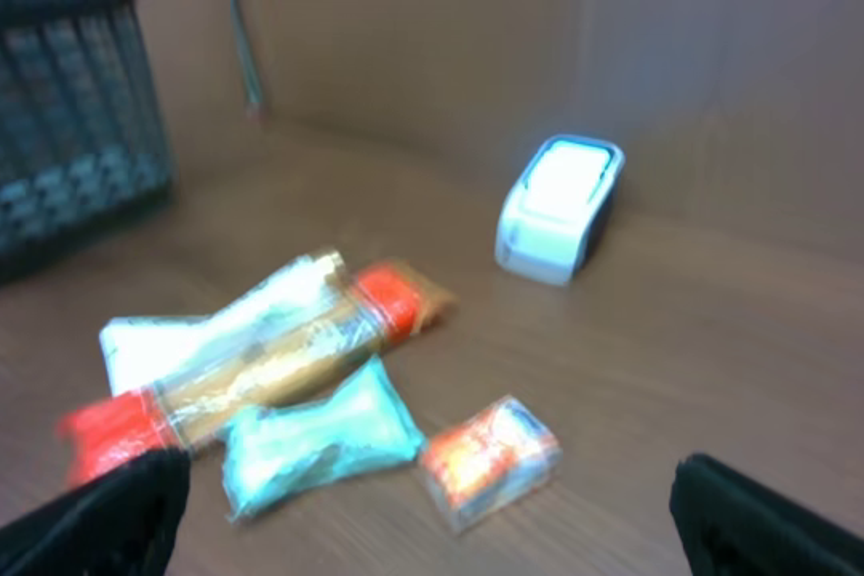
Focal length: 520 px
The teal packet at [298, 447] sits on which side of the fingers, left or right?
left

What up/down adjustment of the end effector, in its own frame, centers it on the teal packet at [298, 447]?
down by 6.6 inches

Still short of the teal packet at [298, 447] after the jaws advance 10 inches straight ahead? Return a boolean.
false

